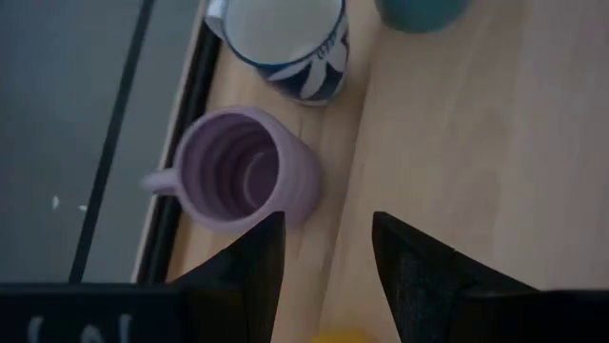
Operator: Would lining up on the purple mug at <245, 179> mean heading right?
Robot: No.
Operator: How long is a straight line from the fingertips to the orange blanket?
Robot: I can't see the orange blanket here.
